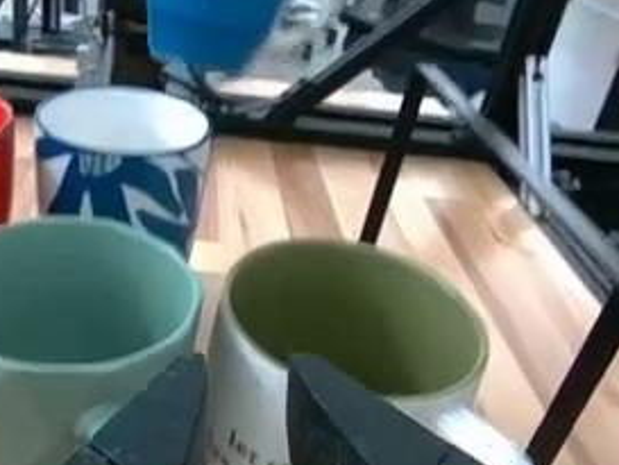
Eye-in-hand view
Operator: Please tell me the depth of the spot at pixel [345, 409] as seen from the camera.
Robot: 8.5 cm
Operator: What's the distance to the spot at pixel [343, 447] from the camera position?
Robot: 7.8 cm
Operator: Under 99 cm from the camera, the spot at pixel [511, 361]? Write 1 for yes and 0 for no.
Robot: 1
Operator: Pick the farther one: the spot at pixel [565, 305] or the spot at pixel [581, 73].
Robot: the spot at pixel [581, 73]
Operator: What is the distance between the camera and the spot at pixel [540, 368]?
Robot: 51.1 cm
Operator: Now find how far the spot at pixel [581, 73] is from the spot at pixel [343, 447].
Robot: 413.2 cm
